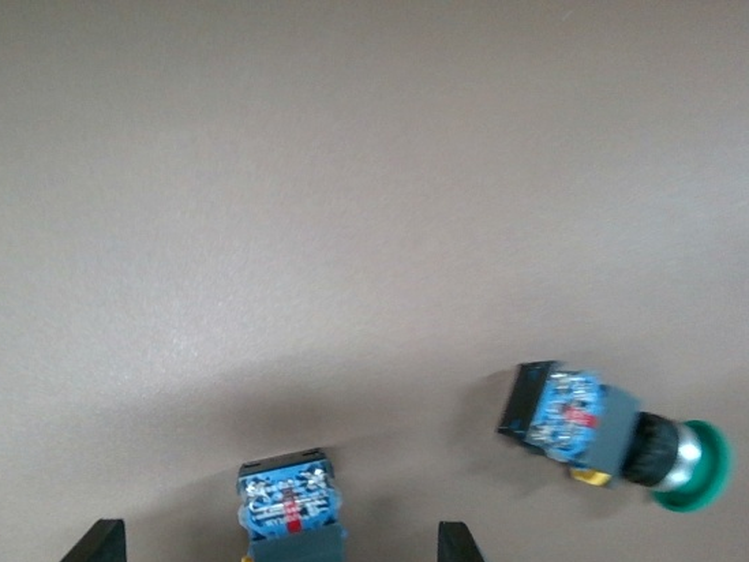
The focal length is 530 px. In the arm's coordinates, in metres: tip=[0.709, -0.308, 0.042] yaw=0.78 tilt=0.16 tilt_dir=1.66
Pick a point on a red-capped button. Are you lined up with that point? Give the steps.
Red-capped button: at (292, 538)
Where the gripper would land: (281, 509)
Offset right in the image ≈ 0.004 m
Offset up in the image ≈ -0.010 m
Image right, in the arm's axes = (cos(yaw), sin(yaw)) = (cos(0.78), sin(0.78)) = (0.711, 0.703)
Image up, in the arm's axes = (-sin(yaw), cos(yaw)) = (-0.703, 0.711)
Move = offset right × image right + offset up × image up = 0.004 × (0.711, 0.703) + (-0.010) × (-0.703, 0.711) = (0.010, -0.004) m
New position = tip + move = (0.709, -0.308) + (0.010, -0.004) = (0.719, -0.312) m
Length of the move = √(0.010² + (-0.004)²) = 0.011 m
Lined up (within 0.02 m)? 0.011 < 0.02, so yes
